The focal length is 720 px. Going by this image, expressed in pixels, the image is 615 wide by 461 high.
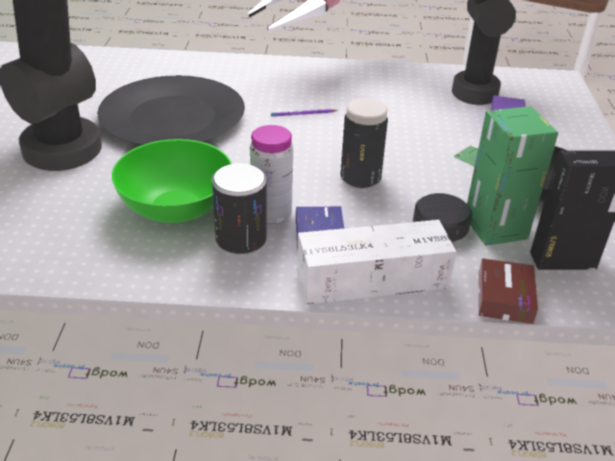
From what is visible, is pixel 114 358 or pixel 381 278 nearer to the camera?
pixel 381 278

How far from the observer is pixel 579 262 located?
101.1 cm

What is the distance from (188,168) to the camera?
114.8 centimetres

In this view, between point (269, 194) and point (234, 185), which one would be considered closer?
point (234, 185)

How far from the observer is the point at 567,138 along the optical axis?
1308mm

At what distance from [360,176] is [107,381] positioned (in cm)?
83.4

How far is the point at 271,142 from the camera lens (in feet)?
3.271

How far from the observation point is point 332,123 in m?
1.325

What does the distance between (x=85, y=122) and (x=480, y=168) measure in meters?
0.665

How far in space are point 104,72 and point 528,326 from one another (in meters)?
0.980

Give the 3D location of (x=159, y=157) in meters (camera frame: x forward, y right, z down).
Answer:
(1.139, -0.235, -0.115)

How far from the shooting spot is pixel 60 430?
151.4 centimetres

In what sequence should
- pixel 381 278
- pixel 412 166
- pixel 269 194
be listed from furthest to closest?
pixel 412 166, pixel 269 194, pixel 381 278

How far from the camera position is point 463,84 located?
138.8 centimetres

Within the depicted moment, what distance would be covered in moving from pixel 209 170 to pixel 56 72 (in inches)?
10.74

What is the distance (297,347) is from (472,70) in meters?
0.757

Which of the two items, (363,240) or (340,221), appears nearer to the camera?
(363,240)

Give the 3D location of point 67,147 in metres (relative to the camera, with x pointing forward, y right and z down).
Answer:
(1.166, -0.388, -0.134)

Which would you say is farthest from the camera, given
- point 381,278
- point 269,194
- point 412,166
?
point 412,166

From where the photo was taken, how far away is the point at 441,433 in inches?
60.57

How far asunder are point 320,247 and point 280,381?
77.3cm

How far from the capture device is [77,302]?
94.4 cm

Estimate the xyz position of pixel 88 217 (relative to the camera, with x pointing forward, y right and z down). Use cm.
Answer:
(107.9, -32.7, -1.9)
